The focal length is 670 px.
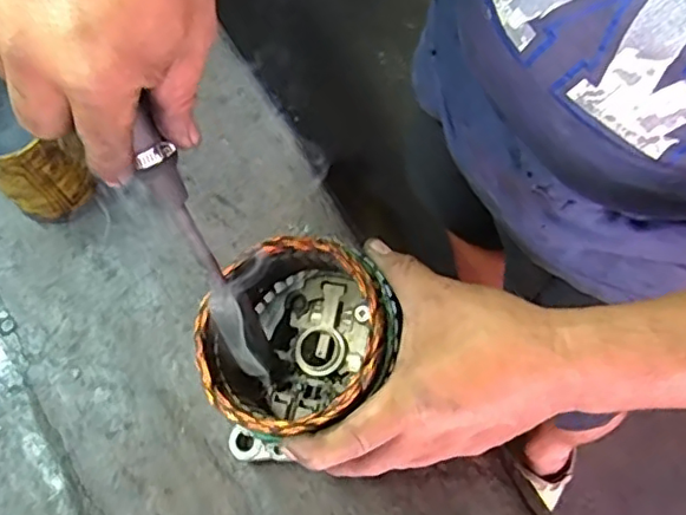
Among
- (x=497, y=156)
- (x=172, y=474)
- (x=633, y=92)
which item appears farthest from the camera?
(x=497, y=156)

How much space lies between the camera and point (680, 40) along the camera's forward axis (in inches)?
11.62

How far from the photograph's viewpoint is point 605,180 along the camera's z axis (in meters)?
0.414

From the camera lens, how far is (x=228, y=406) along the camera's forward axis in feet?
1.333

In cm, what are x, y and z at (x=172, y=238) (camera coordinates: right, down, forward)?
(-14.4, -1.6, 56.1)

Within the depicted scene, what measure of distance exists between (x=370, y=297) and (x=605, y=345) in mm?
133

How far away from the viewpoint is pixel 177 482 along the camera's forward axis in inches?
19.48

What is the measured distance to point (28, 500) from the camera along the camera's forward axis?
0.484 meters

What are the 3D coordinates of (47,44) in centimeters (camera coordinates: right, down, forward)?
(-11.2, -8.1, 24.9)

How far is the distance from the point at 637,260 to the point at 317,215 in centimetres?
26.1

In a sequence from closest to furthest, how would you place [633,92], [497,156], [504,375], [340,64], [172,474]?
[633,92] < [504,375] < [172,474] < [497,156] < [340,64]

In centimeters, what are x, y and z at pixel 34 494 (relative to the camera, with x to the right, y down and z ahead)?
(-22.7, 17.5, 48.5)

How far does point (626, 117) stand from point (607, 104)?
12 mm

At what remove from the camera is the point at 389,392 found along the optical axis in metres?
0.384

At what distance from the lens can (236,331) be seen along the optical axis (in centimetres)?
40.9

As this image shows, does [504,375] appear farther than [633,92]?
Yes

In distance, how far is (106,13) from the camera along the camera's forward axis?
0.818ft

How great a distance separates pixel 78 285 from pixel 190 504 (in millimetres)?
202

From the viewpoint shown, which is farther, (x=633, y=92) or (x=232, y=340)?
(x=232, y=340)

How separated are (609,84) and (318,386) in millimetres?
265

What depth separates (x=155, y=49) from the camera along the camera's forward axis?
26.8 cm

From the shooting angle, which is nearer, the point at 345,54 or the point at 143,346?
the point at 143,346

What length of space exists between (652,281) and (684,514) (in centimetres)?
91.5
